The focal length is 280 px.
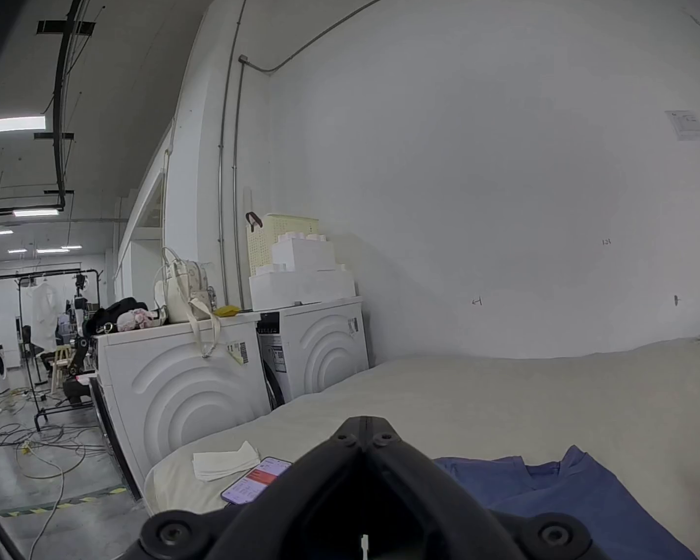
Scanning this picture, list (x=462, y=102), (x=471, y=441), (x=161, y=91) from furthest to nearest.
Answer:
(x=161, y=91) → (x=462, y=102) → (x=471, y=441)

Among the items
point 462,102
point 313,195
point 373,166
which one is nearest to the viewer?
point 462,102

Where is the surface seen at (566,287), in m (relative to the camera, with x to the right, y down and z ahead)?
(0.927, 0.017, 0.954)

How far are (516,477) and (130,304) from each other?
1184 millimetres

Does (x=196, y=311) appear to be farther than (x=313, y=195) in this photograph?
No

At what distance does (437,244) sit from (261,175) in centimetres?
154.3

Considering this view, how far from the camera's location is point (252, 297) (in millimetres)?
1167

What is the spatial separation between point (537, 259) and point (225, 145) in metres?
2.174

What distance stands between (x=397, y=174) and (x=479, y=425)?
130.6cm

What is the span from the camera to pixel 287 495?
0.183 ft

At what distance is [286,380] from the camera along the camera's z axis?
1.032 metres

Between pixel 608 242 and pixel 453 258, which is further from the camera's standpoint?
pixel 453 258

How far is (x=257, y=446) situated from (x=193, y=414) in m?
0.273

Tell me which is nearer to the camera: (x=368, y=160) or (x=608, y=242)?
(x=608, y=242)

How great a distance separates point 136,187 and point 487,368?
5751mm

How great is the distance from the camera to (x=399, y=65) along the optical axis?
140.3cm

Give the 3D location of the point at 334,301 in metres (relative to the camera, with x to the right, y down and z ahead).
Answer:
(-0.074, 0.102, 1.313)

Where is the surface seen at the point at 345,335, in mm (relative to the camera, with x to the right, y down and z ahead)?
(-22, 271, 1345)

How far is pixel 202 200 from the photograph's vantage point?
5.602 feet

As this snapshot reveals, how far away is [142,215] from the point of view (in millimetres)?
3073

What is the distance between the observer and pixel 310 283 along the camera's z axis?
4.178 feet

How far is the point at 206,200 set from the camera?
1.731m

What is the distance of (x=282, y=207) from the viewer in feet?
6.859
